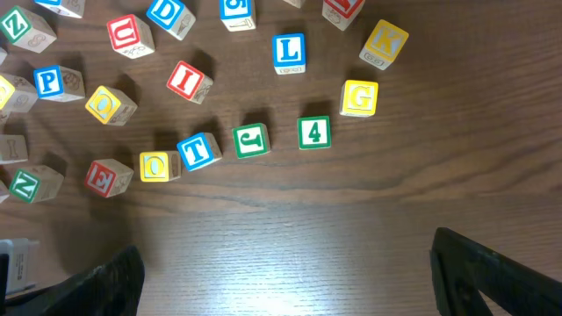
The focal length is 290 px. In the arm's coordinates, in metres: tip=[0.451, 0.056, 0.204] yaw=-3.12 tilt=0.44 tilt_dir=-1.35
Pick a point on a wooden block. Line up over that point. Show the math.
Wooden block: pixel (38, 181)
Where the gripper would land: (297, 189)
Gap right in the picture ~ -0.274 m
Gap up in the picture ~ 0.008 m
Picture right, in the arm's axes = (cos(yaw), sin(yaw)) = (cos(-3.12), sin(-3.12)) = (-1.000, -0.022)
Picture up, in the arm's axes = (-sin(yaw), cos(yaw)) = (0.022, -1.000)
Move = gap right * picture right + gap up * picture up = -0.274 * (-1.000, -0.022) + 0.008 * (0.022, -1.000) = (0.274, -0.002) m
Target = tip + move = (0.451, 0.056) + (0.274, -0.002) = (0.725, 0.054) m
Distance to move = sqrt(0.274**2 + (-0.002)**2) = 0.274 m
Lined up already (within 0.02 m)? 0.274 >= 0.02, so no
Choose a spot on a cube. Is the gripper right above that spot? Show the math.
Cube: pixel (110, 105)
Where the gripper would land: (297, 189)
Gap right in the picture ~ -0.189 m
Gap up in the picture ~ 0.086 m
Picture right, in the arm's axes = (cos(yaw), sin(yaw)) = (cos(-3.12), sin(-3.12)) = (-1.000, -0.022)
Picture up, in the arm's axes = (-sin(yaw), cos(yaw)) = (0.022, -1.000)
Move = gap right * picture right + gap up * picture up = -0.189 * (-1.000, -0.022) + 0.086 * (0.022, -1.000) = (0.191, -0.082) m
Target = tip + move = (0.451, 0.056) + (0.191, -0.082) = (0.642, -0.026) m
Distance to move = sqrt(0.191**2 + (-0.082)**2) = 0.208 m
Lined up (within 0.02 m)? 0.208 >= 0.02, so no
